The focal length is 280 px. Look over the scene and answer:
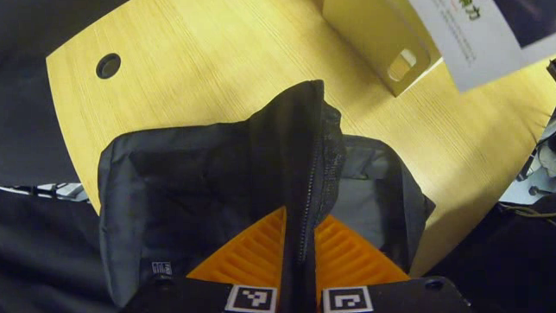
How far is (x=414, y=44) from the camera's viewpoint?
0.961 feet

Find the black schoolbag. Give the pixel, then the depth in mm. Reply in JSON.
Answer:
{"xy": [190, 194], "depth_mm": 350}

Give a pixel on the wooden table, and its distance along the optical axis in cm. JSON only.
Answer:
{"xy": [224, 38], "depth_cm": 43.7}

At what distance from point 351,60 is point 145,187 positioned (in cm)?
39.4

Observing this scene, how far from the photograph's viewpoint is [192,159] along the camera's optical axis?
13.85 inches

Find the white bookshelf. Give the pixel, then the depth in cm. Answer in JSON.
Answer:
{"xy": [364, 7], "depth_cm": 32.0}

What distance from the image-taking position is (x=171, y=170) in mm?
346

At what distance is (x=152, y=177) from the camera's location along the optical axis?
1.122 feet

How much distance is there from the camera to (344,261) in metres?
0.097

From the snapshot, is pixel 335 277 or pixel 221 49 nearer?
pixel 335 277

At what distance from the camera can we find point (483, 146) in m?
0.410

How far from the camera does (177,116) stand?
16.44 inches

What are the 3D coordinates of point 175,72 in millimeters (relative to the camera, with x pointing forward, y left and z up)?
(429, 178, 156)

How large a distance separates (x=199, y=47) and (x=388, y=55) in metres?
0.319

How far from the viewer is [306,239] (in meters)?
0.111

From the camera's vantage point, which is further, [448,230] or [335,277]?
[448,230]

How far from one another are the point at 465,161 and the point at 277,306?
470mm

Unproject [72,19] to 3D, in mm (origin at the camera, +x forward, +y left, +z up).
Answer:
(386, 439, 288)

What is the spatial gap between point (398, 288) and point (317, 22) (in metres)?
0.492
